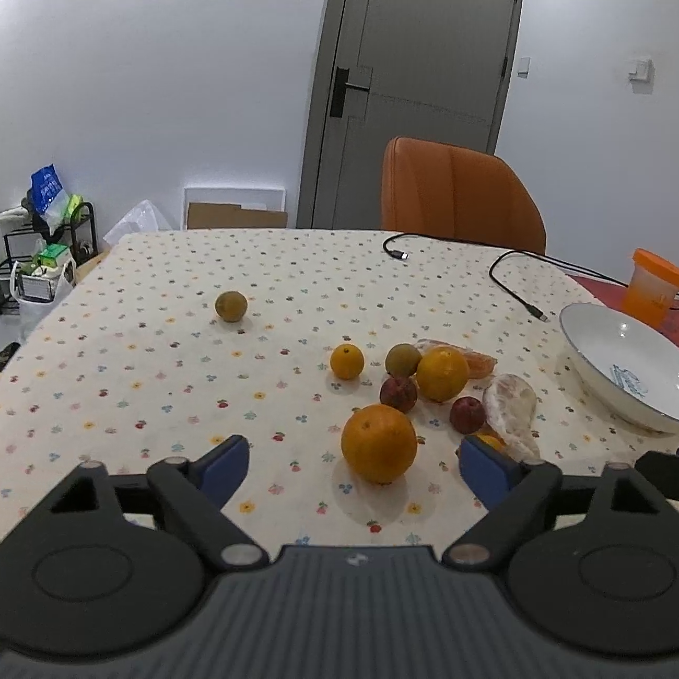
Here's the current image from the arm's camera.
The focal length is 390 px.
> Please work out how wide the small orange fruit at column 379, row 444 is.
4.2 cm
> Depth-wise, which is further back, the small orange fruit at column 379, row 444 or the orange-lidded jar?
the orange-lidded jar
